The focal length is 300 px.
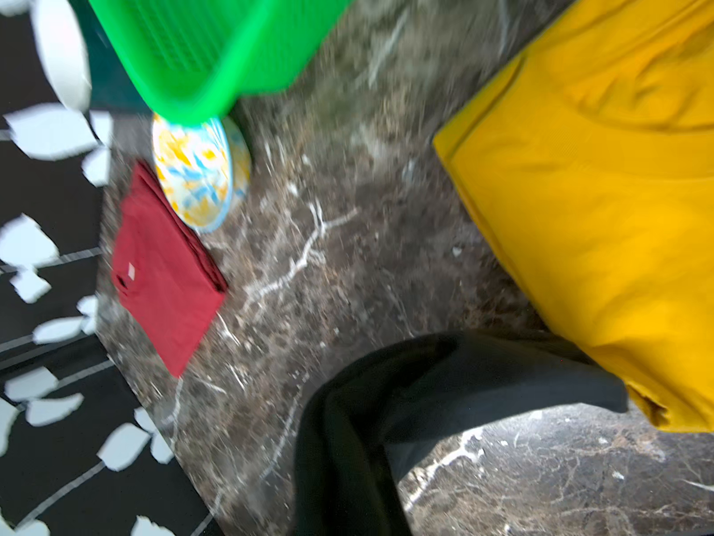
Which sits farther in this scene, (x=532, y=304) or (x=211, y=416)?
(x=211, y=416)

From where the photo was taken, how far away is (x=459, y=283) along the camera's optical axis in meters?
0.241

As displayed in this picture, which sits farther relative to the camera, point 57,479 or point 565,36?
point 57,479

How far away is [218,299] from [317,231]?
0.190 m

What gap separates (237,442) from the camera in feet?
1.694

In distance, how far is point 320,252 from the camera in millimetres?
304

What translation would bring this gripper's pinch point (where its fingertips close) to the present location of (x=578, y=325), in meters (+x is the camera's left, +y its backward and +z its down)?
(-0.143, -0.100, -0.019)

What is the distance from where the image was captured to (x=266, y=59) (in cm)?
19.7

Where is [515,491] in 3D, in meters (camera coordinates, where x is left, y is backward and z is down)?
(-0.138, -0.264, 0.182)

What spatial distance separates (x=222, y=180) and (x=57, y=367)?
71.1cm

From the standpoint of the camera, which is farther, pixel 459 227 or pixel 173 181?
pixel 173 181

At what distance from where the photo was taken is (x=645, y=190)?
166mm

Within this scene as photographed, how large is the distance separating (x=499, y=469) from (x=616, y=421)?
101 mm

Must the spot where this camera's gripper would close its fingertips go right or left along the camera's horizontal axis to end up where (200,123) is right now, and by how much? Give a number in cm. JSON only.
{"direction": "left", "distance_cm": 9.5}

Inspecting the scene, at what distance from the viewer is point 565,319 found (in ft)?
0.648

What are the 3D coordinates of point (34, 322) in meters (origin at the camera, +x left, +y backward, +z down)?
(0.658, -0.581, 0.104)

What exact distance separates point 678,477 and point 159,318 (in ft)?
2.078

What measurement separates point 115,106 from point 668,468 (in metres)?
0.498

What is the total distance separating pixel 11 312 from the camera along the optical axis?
527 mm

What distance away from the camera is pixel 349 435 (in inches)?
3.46

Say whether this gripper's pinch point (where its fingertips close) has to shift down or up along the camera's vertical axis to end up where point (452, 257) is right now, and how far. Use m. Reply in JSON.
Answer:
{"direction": "up", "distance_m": 0.059}

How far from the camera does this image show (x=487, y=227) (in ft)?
0.690

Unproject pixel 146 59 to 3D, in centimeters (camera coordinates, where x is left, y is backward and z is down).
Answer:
(14.1, -19.8, -13.0)

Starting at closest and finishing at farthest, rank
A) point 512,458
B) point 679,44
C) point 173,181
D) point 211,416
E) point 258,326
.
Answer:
point 679,44 < point 512,458 < point 173,181 < point 258,326 < point 211,416

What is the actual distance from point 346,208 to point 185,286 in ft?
0.971

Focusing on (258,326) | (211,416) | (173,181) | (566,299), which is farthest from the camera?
(211,416)

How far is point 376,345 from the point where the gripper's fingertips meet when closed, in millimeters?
207
